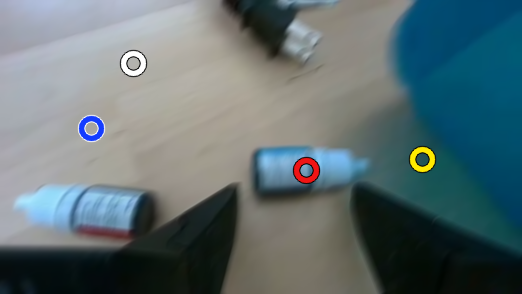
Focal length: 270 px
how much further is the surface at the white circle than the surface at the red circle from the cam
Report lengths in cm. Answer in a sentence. Depth-wise, the surface at the white circle exceeds the surface at the red circle by 3.2 centimetres.
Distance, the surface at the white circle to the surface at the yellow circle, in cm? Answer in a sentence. Measured in 3D, the distance from the surface at the white circle to the surface at the yellow circle is 15.3 centimetres.
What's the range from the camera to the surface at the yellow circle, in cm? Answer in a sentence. The distance between the camera and the surface at the yellow circle comes out to 12.5 centimetres.
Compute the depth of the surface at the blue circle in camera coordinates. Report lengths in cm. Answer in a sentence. The distance between the lens and the surface at the blue circle is 12.2 centimetres.
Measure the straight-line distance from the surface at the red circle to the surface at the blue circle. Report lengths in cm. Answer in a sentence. The segment joining the surface at the red circle and the surface at the blue circle has a length of 10.0 centimetres.
